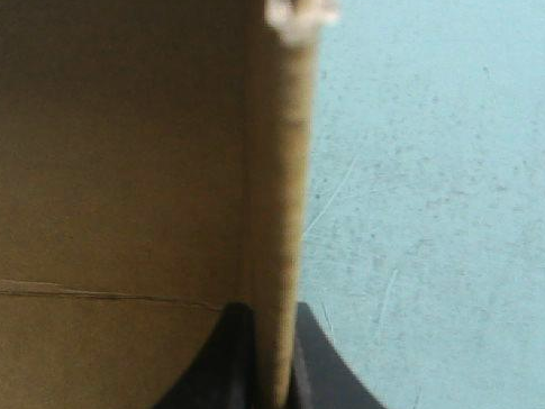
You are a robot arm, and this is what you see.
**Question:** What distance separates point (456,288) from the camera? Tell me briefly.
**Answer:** From the lens, point (456,288) is about 24.3 cm away.

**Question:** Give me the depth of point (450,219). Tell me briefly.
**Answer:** The range from the camera to point (450,219) is 25.6 cm.

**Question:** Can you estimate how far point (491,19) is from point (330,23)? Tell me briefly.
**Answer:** Between point (330,23) and point (491,19), the distance is 9.5 cm.

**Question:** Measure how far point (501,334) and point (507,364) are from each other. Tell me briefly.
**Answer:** The straight-line distance between point (501,334) and point (507,364) is 1.2 cm.

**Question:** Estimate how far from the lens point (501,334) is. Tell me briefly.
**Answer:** The z-distance from the camera to point (501,334) is 23.6 cm.

